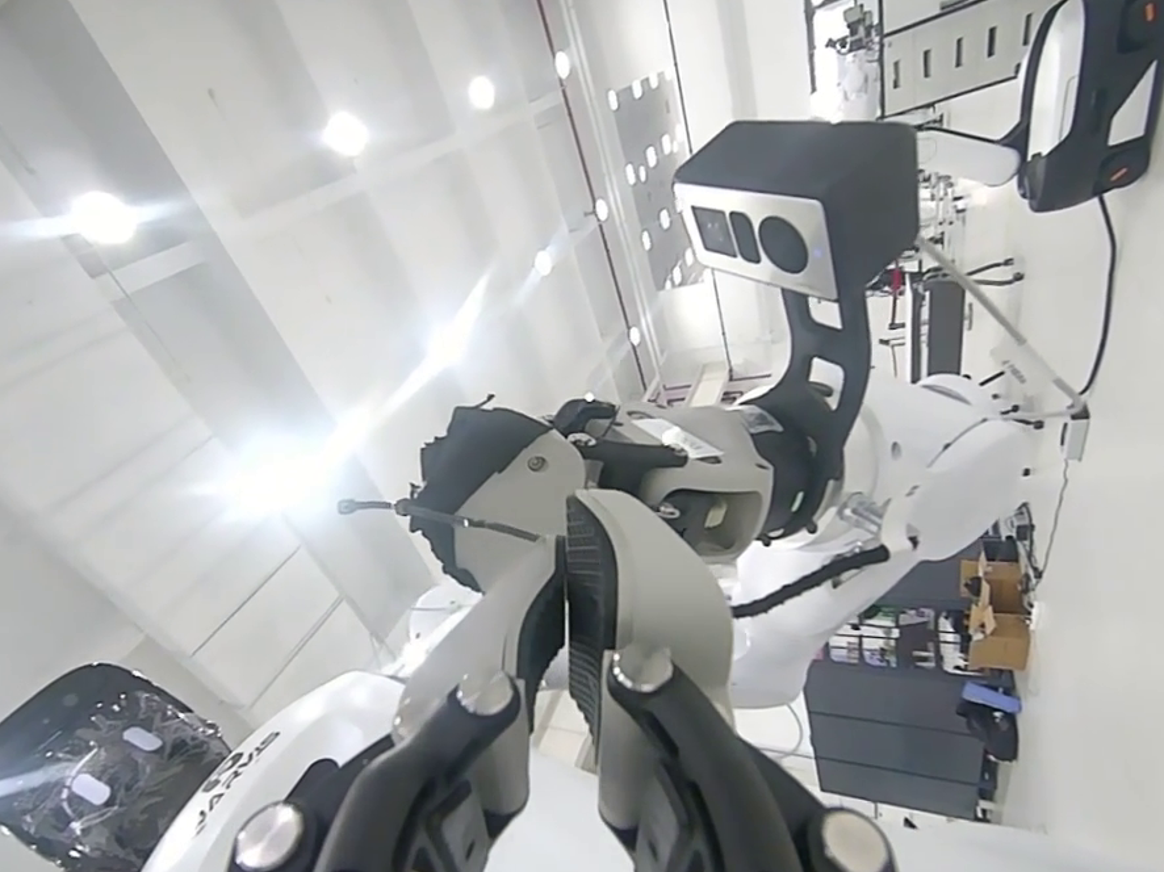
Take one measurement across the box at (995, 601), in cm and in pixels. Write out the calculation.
Actual size ≈ 74.7 cm
Edges: (992, 563), (1002, 669)
Size in pixels = sqrt((1002 - 992)^2 + (669 - 563)^2) = 106 px
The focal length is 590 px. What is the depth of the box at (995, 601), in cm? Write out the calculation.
Distance = focal length * actual size / size in pixels = 590 * 74.7 / 106 = 415.8 cm
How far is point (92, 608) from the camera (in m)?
4.12
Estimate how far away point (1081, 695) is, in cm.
288.7
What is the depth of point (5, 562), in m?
3.68
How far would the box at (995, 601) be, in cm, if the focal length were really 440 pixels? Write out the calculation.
Distance = focal length * actual size / size in pixels = 440 * 74.7 / 106 = 310.1 cm
